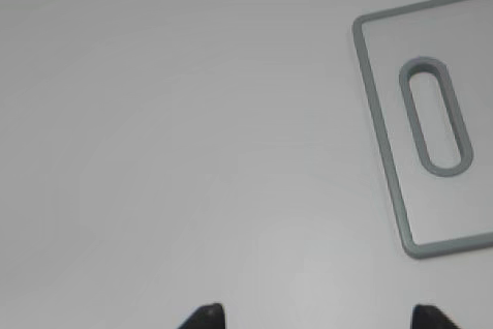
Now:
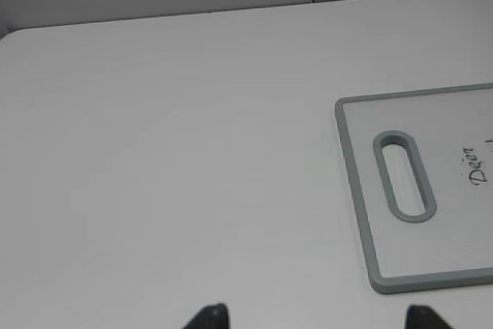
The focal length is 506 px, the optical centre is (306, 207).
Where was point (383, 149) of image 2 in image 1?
[411, 81]
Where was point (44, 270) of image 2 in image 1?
[77, 254]
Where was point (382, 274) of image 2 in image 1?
[415, 241]
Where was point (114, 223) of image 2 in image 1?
[134, 197]
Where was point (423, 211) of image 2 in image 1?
[458, 161]
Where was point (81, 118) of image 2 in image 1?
[76, 67]
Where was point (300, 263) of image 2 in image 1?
[328, 230]
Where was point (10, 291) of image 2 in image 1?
[49, 278]
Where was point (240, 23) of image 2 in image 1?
out of view
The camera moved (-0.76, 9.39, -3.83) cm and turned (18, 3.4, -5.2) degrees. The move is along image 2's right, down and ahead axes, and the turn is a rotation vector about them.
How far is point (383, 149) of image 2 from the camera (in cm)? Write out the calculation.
Same point in image 1: (411, 81)
Lens distortion: small
Corrected for the turn = (411, 81) rotated by (-18, -3.4, 5.2) degrees = (381, 251)
Disparity in y = 251 − 149 = 102 px
Pixels from centre = 251 − 207 = 44 px
Depth = (focal length × move down − pixels from centre × move ahead) / disparity = (506 × 9.39 − 44 × (-3.83)) / 102 = (4751.34 − (-168.52)) / 102 = 4919.86 / 102 = 48.2 cm
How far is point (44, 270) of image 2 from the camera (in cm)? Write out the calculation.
Same point in image 1: (77, 254)
Lens distortion: small
Corrected for the turn = (77, 254) rotated by (-18, -3.4, 5.2) degrees = (8, 403)
Disparity in y = 403 − 270 = 133 px
Pixels from centre = 403 − 207 = 196 px
Depth = (focal length × move down − pixels from centre × move ahead) / disparity = (506 × 9.39 − 196 × (-3.83)) / 133 = (4751.34 − (-750.68)) / 133 = 5502.02 / 133 = 41.4 cm
